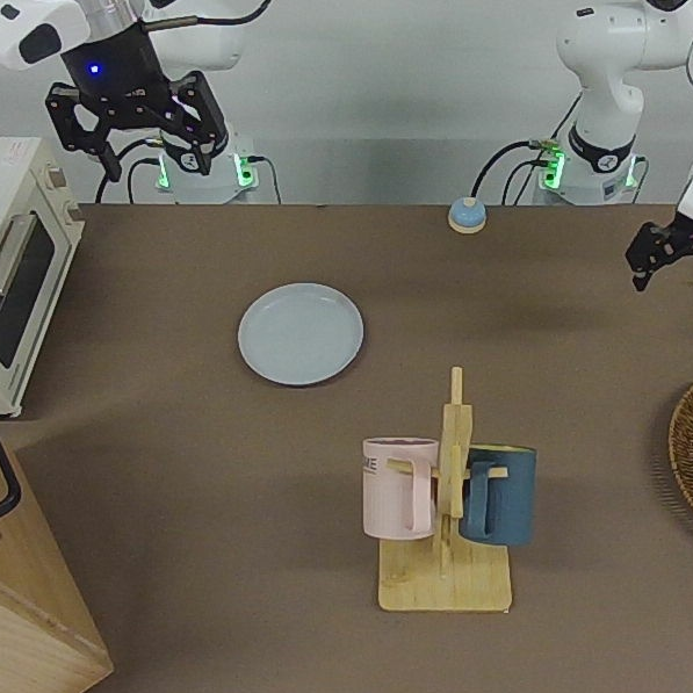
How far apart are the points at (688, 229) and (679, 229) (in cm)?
1.2
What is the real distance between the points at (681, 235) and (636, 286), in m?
0.09
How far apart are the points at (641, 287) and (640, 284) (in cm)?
0.3
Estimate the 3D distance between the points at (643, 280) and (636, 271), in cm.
3.6
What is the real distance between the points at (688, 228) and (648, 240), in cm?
4.6
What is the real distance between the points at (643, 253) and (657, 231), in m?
0.03
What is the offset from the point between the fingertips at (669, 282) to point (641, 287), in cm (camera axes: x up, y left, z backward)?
-0.8, 4.4, 2.5
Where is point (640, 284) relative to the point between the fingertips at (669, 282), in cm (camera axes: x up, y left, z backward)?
-0.5, 4.6, 2.5
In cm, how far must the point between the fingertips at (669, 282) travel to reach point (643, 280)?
5.4
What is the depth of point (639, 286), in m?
0.89
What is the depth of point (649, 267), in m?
0.86
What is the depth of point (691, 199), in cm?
72.6
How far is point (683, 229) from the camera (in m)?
0.81
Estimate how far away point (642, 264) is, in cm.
84.7
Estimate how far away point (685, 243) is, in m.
0.83
